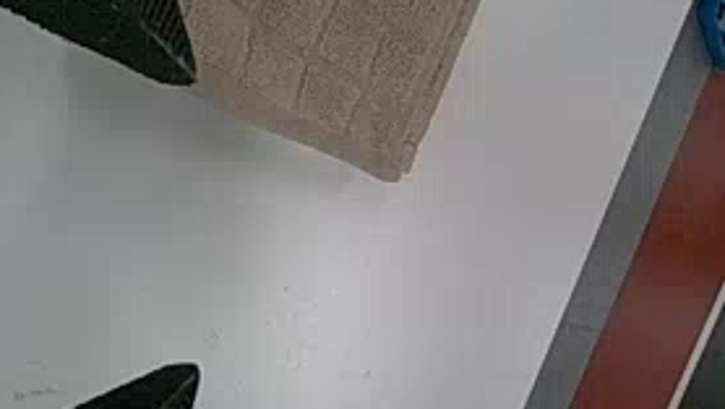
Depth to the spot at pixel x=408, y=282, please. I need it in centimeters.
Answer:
31.9 cm
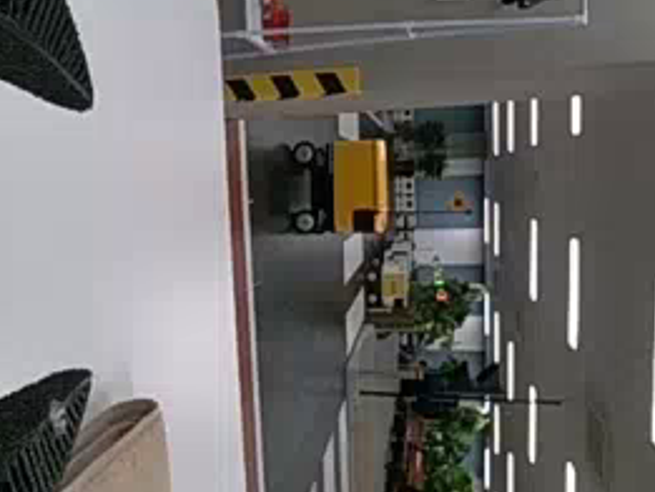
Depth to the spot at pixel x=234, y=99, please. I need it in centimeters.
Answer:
229.1 cm
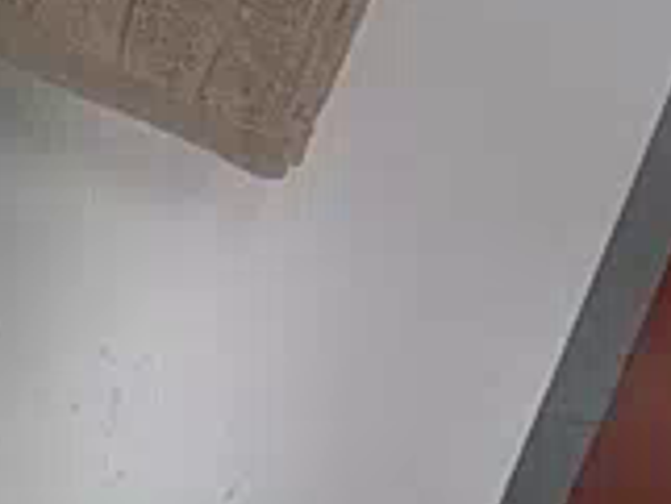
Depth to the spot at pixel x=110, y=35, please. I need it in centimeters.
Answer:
23.5 cm
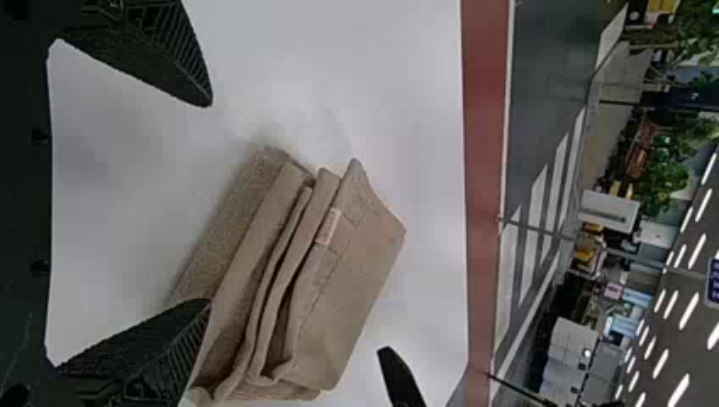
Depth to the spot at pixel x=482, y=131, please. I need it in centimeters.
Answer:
272.2 cm
